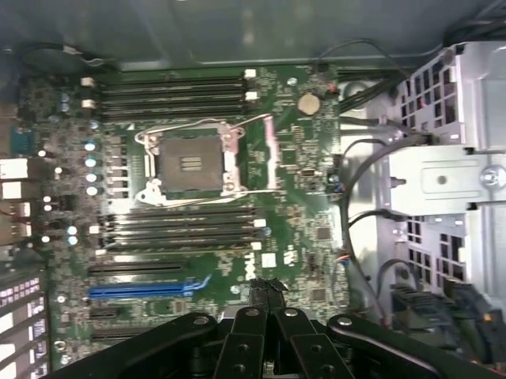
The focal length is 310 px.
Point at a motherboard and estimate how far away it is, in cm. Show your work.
Position in the image: (178, 185)
Edges: (20, 224), (336, 206)
Size in the image = sqrt((336 - 20)**2 + (224 - 206)**2) = 317 px
True size ~ 29.0 cm
Depth = focal length * true size / size in the image = 310 * 29.0 / 317 = 28.4 cm
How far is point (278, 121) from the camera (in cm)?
29.5
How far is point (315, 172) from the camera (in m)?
0.29
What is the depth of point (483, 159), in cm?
21.7
